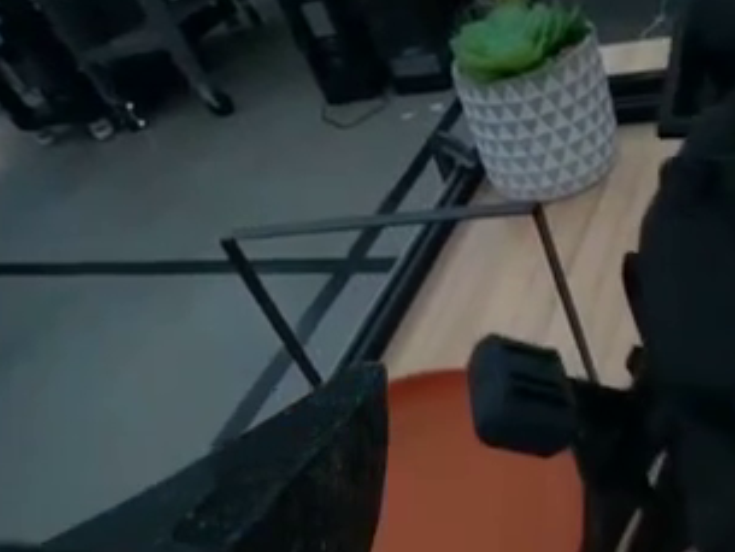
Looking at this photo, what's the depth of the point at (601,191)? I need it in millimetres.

~701 mm

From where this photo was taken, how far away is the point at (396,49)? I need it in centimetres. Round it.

~339 cm

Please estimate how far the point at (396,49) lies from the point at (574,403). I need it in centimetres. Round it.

~326 cm

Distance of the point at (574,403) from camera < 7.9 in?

nope

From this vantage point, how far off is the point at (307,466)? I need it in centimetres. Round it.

~8 cm

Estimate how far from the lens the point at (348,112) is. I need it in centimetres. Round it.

~351 cm

